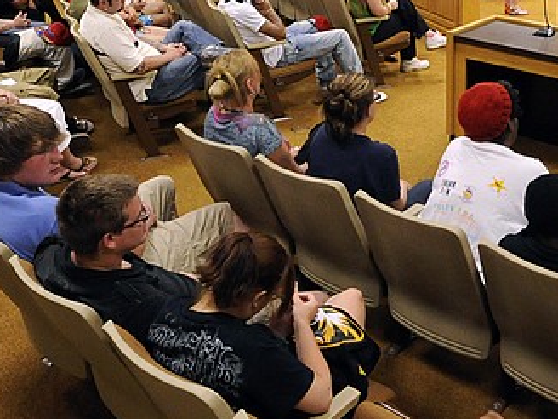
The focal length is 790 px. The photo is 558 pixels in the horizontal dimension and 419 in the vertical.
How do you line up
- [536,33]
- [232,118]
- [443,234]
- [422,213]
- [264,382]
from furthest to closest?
1. [536,33]
2. [232,118]
3. [422,213]
4. [443,234]
5. [264,382]

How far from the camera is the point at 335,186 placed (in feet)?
8.41

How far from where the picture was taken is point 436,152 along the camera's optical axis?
15.3 ft

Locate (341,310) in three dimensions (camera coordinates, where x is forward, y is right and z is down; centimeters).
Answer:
(239, 19, 30)

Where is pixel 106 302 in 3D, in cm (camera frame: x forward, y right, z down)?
(223, -44, 24)

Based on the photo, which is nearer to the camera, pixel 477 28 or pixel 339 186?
pixel 339 186

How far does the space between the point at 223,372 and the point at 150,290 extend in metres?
0.45

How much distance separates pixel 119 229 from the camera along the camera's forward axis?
214cm

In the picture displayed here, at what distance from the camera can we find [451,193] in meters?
2.66

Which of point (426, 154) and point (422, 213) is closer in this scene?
point (422, 213)

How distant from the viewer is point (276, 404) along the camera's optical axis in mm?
1867

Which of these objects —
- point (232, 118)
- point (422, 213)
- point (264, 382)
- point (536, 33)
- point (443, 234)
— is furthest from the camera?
point (536, 33)

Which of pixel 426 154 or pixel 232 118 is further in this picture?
pixel 426 154

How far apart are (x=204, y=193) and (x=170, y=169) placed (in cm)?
41

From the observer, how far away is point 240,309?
6.17 ft

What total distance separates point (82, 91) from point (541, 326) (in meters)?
4.49

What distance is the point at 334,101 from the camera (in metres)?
2.86

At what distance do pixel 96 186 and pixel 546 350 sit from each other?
1.33 metres

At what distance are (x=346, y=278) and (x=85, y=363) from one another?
2.90ft

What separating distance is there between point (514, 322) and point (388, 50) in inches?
153

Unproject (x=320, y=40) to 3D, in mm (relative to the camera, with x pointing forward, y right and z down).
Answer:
(5181, 280, -1128)

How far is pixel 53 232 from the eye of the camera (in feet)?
8.91

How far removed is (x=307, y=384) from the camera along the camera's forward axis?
187 cm
